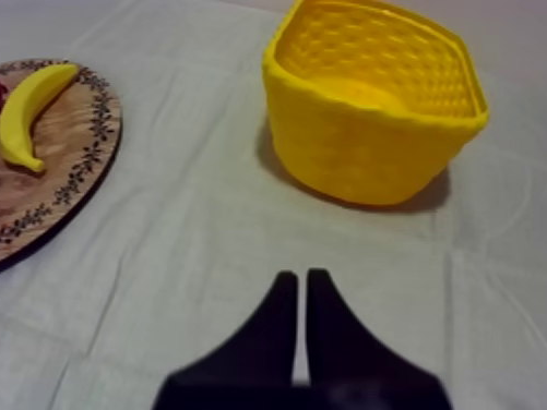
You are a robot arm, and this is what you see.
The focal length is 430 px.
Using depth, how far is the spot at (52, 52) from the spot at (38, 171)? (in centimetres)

23.1 cm

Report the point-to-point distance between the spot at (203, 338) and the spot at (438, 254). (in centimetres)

20.0 cm

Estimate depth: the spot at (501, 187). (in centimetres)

40.1 cm

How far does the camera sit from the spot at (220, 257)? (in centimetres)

30.7 cm

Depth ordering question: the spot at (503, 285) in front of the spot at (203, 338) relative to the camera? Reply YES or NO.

NO

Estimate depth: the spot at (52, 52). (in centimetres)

47.2 cm

